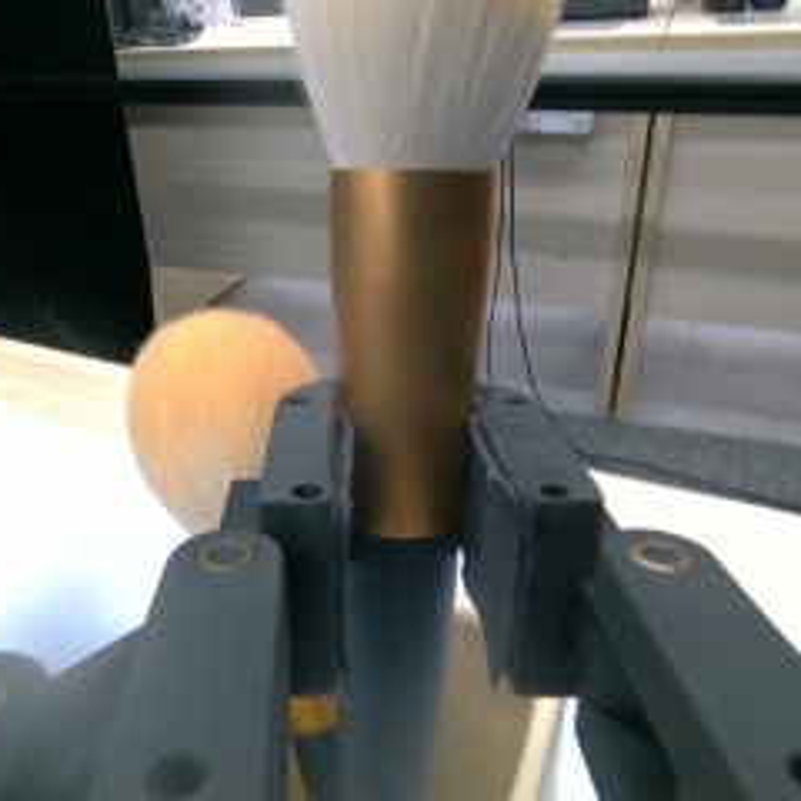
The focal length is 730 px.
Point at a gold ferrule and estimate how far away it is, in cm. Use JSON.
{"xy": [412, 215], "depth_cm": 8.3}
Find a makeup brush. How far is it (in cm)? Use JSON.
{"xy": [422, 68], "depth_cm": 7.7}
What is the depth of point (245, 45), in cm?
133.8
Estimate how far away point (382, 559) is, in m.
0.095
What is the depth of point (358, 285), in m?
0.088
